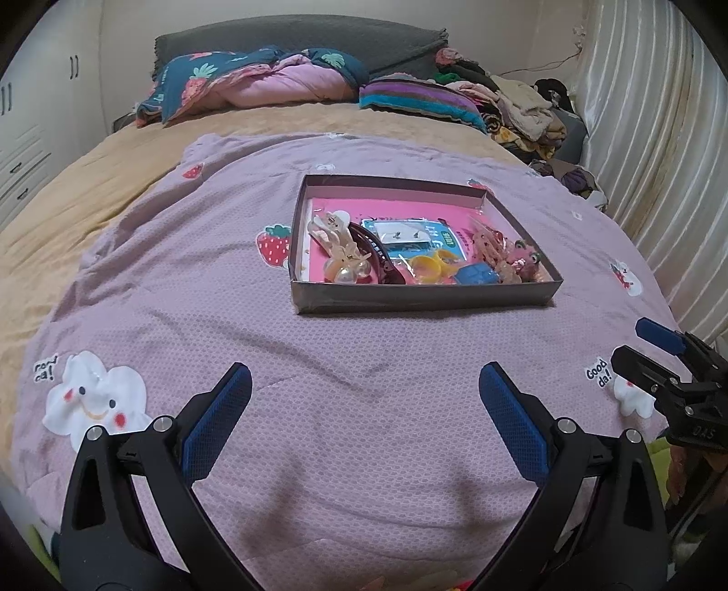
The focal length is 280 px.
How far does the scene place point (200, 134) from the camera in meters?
0.696

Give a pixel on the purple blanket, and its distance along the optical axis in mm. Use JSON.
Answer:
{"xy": [228, 296], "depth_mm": 247}

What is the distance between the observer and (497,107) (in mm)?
1332

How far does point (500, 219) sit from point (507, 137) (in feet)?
4.930

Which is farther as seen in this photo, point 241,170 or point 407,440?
point 241,170

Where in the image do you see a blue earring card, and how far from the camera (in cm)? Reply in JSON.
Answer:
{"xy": [410, 237], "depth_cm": 33.1}

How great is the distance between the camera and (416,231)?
0.335 m

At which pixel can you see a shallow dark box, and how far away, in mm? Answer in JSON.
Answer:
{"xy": [423, 298], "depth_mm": 249}

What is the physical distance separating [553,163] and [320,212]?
178.9cm

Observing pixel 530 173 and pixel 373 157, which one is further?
pixel 530 173

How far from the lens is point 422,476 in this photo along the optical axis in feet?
0.512

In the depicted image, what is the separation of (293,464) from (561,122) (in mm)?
2241

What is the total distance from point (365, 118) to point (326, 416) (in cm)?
98.6

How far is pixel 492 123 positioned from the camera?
136.5 centimetres

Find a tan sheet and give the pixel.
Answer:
(91, 191)

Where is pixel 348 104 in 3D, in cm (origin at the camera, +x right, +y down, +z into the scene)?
(-7.2, -87.6, 111.2)

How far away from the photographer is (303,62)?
976 millimetres

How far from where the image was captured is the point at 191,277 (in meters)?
0.260

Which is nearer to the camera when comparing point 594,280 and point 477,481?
point 477,481

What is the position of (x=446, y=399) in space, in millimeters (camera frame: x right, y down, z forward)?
(65, 86, 202)

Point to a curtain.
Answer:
[660,159]

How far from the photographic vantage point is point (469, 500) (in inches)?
5.63
